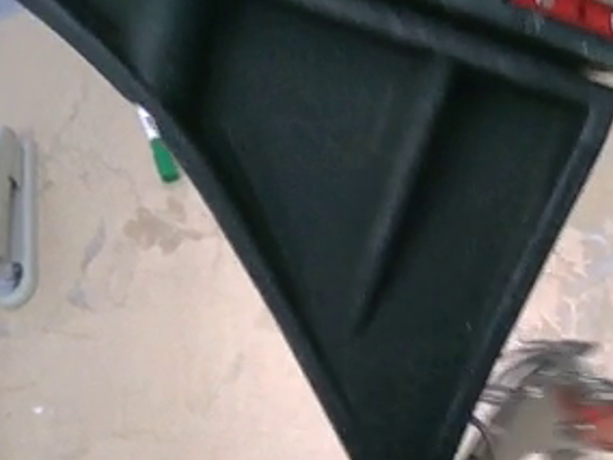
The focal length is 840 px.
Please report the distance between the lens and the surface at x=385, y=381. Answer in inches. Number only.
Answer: 5.5
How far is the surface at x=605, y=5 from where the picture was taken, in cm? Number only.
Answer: 10.3
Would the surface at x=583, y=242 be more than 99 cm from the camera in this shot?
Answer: No
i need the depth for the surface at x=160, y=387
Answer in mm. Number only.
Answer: 564
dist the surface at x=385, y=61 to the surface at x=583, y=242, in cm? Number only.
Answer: 37.1
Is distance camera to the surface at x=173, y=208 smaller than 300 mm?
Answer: No
